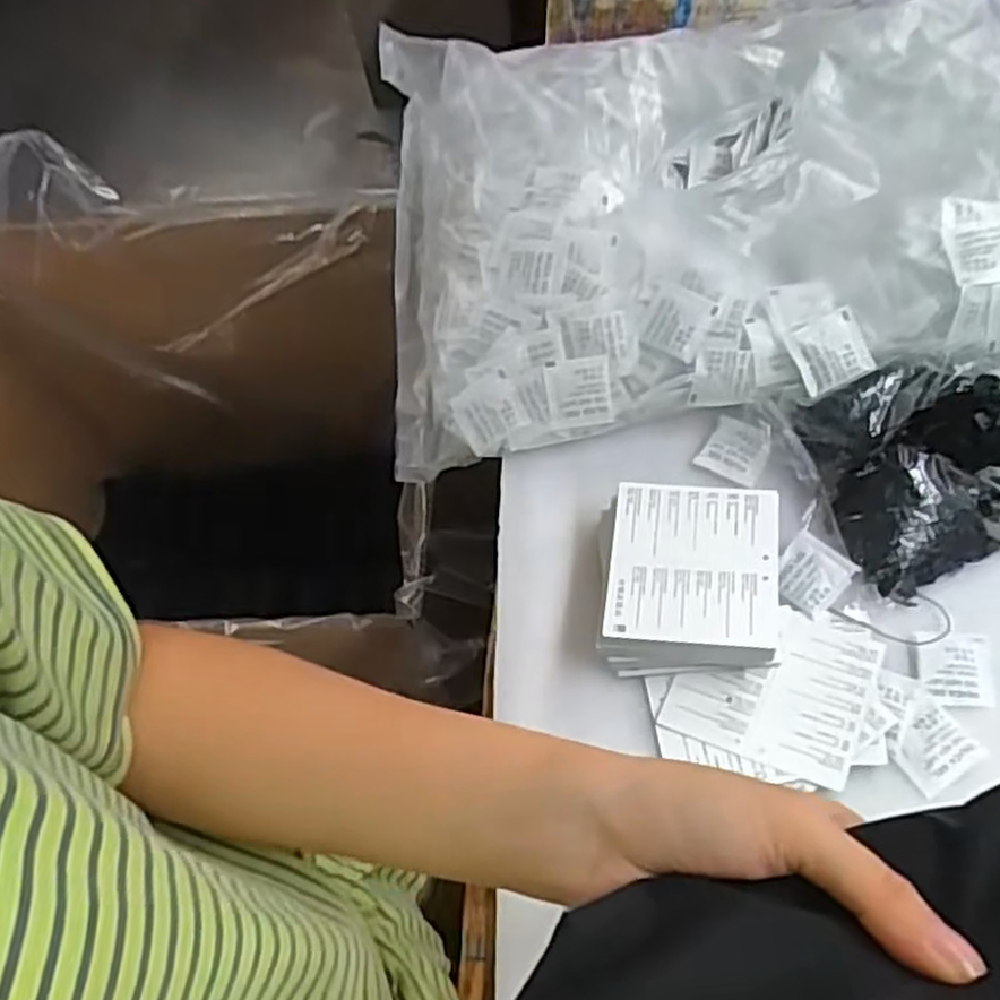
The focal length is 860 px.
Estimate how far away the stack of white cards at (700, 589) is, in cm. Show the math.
Edge pixels: (684, 485), (684, 671)
True size ≈ 10.2 cm
Apparent size = 671 - 485 = 186 px
Distance from the camera = focal length × true size / apparent size = 860 × 10.2 / 186 = 47.2 cm
